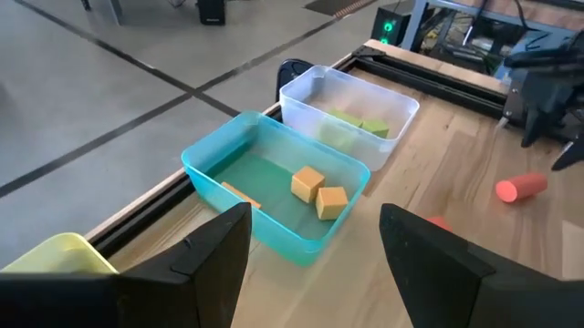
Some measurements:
**To reach the yellow bin seen at 64,255 from the image centre, should the gripper move away from or towards the image's right edge?**
Away from

**To get the yellow bin seen at 64,255 out of the picture by the shortest sideways route, do I slide it right or left?**
Left

